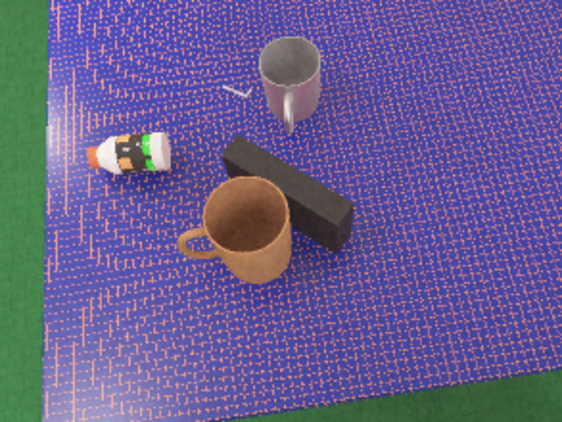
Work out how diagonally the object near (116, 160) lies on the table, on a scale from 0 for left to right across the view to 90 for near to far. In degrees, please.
4
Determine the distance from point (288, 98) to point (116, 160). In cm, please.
24.4
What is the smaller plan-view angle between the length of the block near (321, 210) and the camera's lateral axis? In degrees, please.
36
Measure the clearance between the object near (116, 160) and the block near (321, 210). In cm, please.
9.2
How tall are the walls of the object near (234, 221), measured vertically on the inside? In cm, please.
11.3
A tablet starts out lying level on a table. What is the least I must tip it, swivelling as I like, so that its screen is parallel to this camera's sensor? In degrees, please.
26
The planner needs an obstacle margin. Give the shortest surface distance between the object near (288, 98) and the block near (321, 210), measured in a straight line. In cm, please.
6.1
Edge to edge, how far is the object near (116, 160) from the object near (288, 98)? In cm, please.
14.9
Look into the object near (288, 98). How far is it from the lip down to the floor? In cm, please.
7.7
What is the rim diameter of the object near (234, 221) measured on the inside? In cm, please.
9.1
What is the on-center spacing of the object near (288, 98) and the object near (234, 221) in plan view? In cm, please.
24.1
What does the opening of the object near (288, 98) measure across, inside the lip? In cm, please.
7.9
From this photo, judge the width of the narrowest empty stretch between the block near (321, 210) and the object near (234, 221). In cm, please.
0.7
